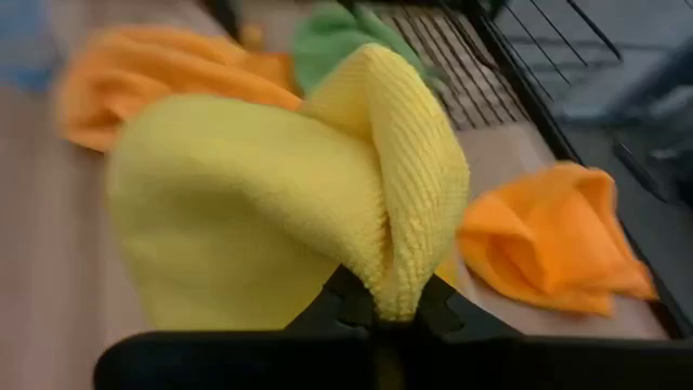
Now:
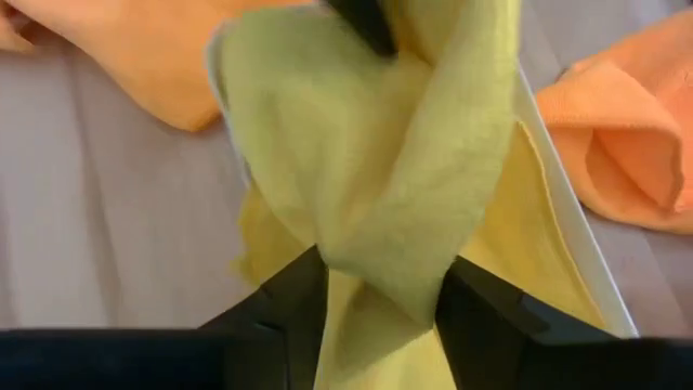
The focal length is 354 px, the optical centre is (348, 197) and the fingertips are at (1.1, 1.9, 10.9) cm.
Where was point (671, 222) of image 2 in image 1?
[548, 300]
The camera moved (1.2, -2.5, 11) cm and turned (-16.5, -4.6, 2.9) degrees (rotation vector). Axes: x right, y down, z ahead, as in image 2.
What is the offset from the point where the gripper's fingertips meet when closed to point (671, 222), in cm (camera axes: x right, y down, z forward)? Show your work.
In image 1: (548, 300)
Lens distortion: small
Corrected for the turn = (548, 300) rotated by (16.5, 4.6, -2.9) degrees = (581, 187)
Shift in x = 581 - 671 = -90 px
Pixels from centre = 581 - 348 = 233 px
Depth = (focal length · move right - pixels from centre · move ahead) / shift = (354 · 1.2 - 233 · 11) / (-90) = (424.8 - 2563) / (-90) = -2138.2 / (-90) = 23.8 cm
Right of the camera ≈ 22.1 cm
Down from the camera ≈ 1.7 cm
Offset = (right, down, depth) - fingertips = (22.1, 1.7, 23.8) - (1.1, 1.9, 10.9) = (21.0, -0.2, 12.9) cm
Between the fingers? no
